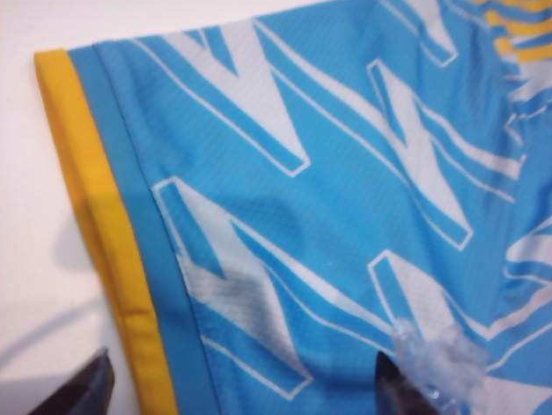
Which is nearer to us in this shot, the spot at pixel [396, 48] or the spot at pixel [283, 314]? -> spot at pixel [283, 314]
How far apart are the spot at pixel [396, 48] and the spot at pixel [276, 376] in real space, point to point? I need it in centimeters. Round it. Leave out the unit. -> 17
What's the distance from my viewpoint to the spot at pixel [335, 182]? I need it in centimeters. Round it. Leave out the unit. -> 18
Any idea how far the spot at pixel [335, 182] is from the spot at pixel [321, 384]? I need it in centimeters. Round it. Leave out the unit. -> 8
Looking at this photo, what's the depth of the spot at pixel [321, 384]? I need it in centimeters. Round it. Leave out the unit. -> 15
